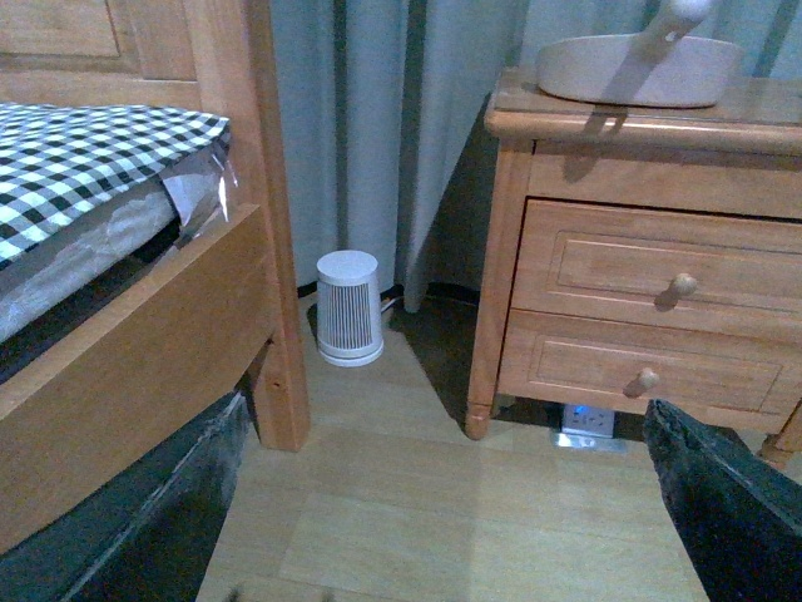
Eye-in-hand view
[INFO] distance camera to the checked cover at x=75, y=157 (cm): 34.0
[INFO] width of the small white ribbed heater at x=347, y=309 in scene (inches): 4.5
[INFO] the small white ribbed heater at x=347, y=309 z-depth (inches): 35.0
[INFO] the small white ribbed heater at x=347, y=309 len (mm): 218
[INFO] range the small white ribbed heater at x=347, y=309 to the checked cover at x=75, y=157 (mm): 573
